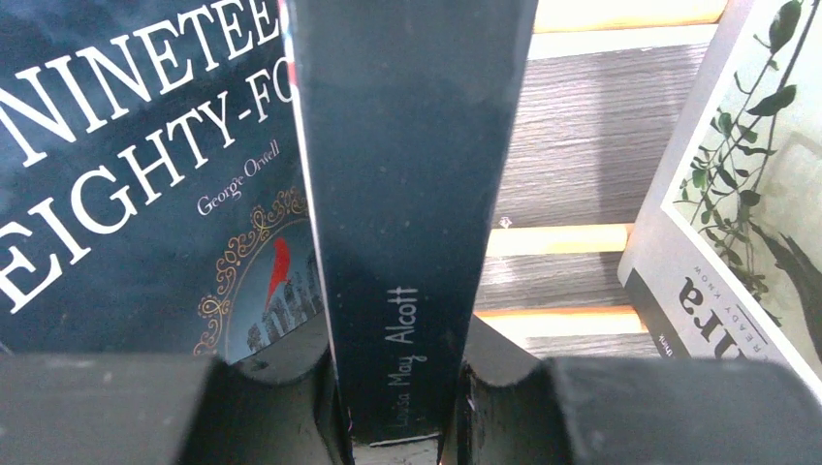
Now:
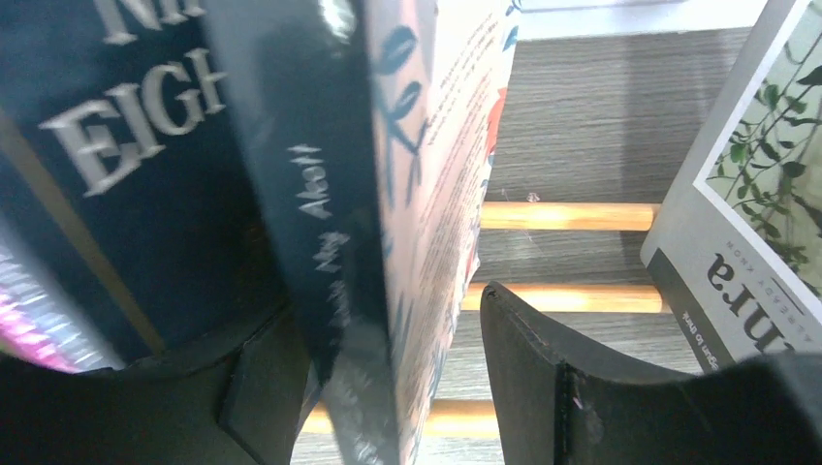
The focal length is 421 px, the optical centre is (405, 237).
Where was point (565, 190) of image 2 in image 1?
[538, 212]
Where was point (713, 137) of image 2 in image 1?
[676, 161]
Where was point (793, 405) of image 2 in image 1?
on the gripper
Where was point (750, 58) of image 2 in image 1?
[704, 85]
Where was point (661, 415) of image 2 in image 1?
on the gripper
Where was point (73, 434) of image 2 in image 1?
on the gripper
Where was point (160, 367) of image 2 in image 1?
on the gripper
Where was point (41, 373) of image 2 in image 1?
on the gripper
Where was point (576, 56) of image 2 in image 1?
[542, 78]
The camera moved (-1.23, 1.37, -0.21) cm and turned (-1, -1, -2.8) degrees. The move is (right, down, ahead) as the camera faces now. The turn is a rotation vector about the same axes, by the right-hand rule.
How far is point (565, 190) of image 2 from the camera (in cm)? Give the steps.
Match in image 1: (538, 212)
Lens distortion: small
With the camera's turn undone = (538, 212) rotated by (1, 1, 2.8) degrees = (548, 211)
Shift in y = 211 - 190 = 21 px
Pixels from centre = 211 - 237 = -26 px
Depth = (focal length × move down - pixels from centre × move ahead) / shift = (421 × 1.37 - (-26) × (-0.21)) / 21 = (576.77 - 5.46) / 21 = 571.31 / 21 = 27.2 cm
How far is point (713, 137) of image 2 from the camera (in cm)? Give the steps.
Match in image 1: (676, 161)
Lens distortion: small
With the camera's turn undone = (676, 161) rotated by (1, 1, 2.8) degrees = (691, 166)
Shift in y = 166 - 137 = 29 px
Pixels from centre = 166 - 237 = -71 px
Depth = (focal length × move down - pixels from centre × move ahead) / shift = (421 × 1.37 - (-71) × (-0.21)) / 29 = (576.77 - 14.91) / 29 = 561.86 / 29 = 19.4 cm
